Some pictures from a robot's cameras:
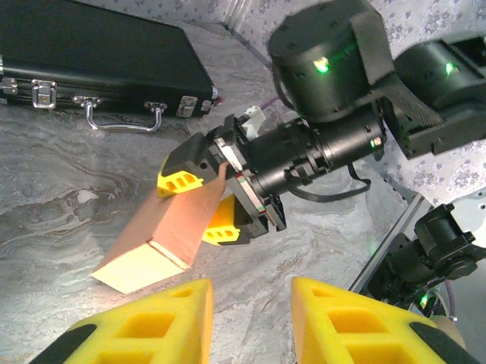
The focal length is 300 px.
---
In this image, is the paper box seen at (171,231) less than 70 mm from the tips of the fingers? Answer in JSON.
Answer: {"value": false}
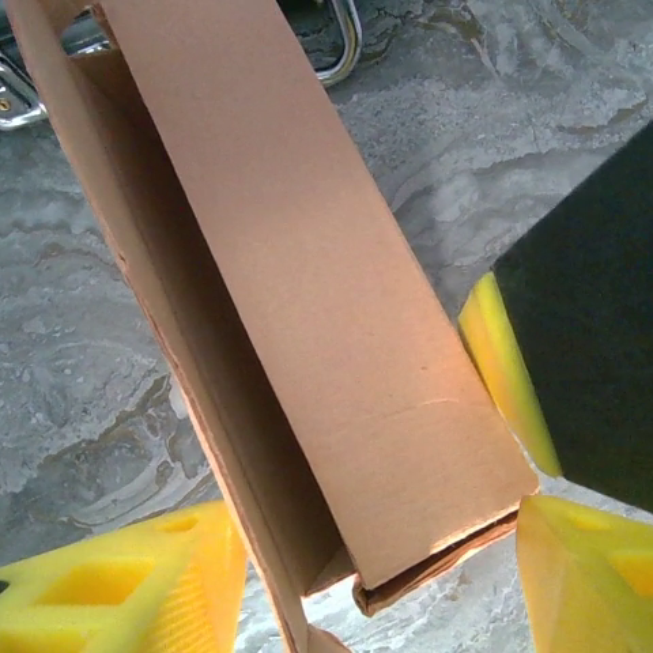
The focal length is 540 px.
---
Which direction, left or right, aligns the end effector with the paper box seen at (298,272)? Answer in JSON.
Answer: {"value": "left"}
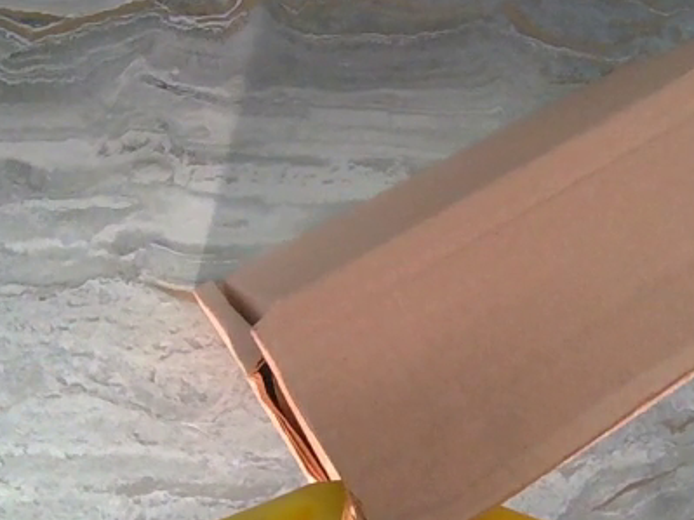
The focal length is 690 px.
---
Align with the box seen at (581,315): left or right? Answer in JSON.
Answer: {"value": "right"}
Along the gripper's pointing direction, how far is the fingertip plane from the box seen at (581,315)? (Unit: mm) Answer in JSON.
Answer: {"value_mm": 22}
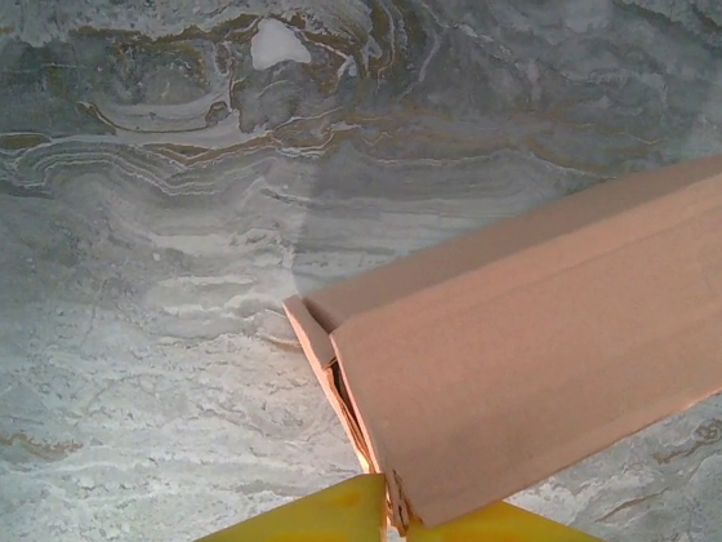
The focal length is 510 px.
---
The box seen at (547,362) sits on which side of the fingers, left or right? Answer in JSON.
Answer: {"value": "right"}
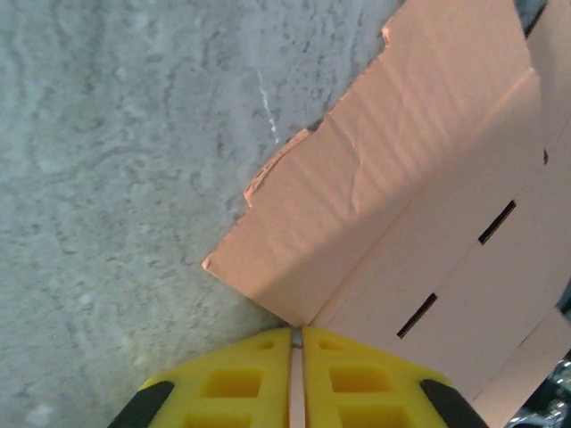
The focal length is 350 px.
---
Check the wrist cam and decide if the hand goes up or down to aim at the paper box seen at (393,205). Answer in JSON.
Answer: {"value": "up"}
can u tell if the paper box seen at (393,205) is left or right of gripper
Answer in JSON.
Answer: {"value": "right"}
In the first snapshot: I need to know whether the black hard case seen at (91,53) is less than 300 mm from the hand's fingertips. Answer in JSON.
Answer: {"value": false}
